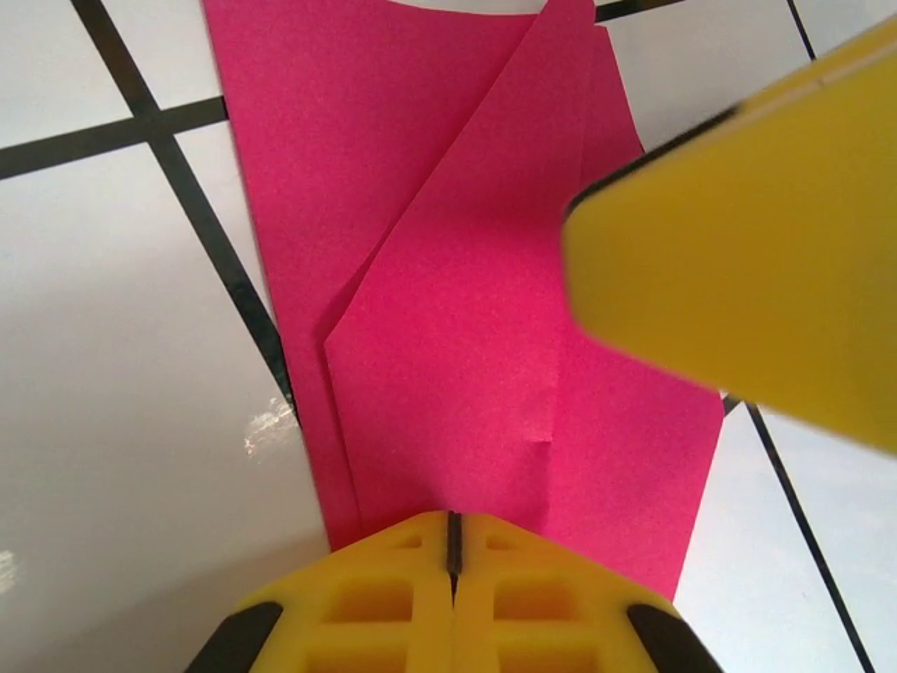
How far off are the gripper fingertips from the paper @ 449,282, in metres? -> 0.046 meters
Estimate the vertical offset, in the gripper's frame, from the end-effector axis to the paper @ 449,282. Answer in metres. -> 0.036 meters up
